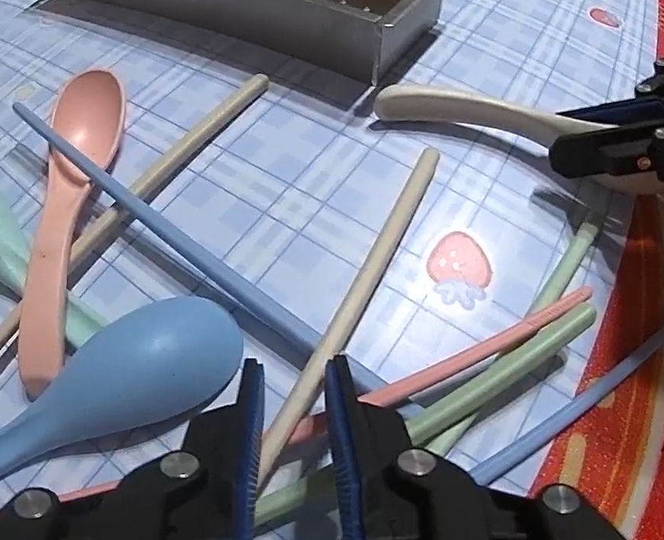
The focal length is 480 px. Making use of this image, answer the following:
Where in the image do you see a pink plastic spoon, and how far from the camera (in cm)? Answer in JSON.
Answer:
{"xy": [62, 219], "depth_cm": 15.2}

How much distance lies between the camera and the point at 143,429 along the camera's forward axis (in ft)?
0.445

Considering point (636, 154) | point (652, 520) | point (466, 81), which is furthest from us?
point (466, 81)

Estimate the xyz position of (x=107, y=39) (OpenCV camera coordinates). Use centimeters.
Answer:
(-13.2, -13.9, 23.8)

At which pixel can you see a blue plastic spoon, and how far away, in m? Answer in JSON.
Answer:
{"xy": [108, 381], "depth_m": 0.124}

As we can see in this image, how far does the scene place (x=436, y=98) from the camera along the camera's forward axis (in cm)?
19.0

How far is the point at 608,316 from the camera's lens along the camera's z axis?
0.518 feet

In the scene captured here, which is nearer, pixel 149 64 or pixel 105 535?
pixel 105 535

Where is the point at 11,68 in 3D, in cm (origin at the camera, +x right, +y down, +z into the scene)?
(-20.0, -12.8, 23.0)

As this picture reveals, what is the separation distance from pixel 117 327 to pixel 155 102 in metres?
0.124

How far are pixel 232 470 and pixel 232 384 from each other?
66mm

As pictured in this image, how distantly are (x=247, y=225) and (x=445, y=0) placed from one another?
0.667ft

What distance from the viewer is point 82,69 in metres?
0.224

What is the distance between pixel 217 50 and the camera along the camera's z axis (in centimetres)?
22.8

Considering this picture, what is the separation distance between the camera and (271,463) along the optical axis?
0.411 ft

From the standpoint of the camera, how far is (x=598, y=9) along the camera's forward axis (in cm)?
27.4

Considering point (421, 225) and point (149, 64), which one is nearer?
point (421, 225)

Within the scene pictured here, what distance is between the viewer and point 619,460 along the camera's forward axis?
132 millimetres

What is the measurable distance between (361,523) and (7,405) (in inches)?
5.37
